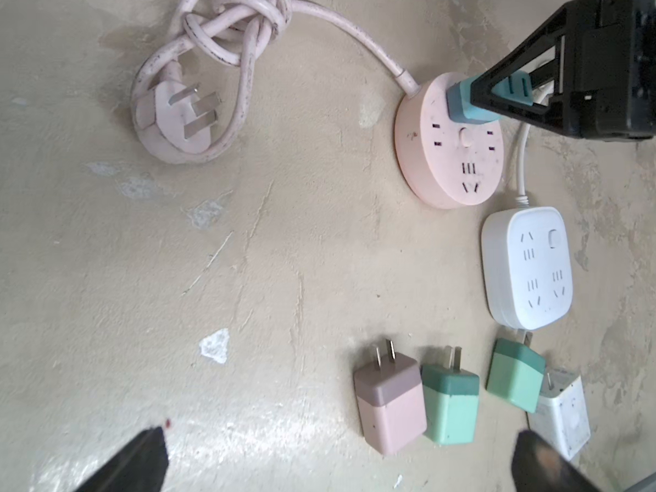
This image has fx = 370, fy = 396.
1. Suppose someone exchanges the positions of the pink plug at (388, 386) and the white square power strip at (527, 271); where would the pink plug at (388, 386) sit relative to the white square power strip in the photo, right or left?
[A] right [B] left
[A]
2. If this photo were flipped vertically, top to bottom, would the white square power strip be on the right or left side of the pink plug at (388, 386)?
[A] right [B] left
[A]
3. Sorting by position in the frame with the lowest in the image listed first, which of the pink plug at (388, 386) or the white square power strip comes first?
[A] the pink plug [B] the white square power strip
[A]
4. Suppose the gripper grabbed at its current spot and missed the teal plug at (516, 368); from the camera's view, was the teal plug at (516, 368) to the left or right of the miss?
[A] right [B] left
[A]
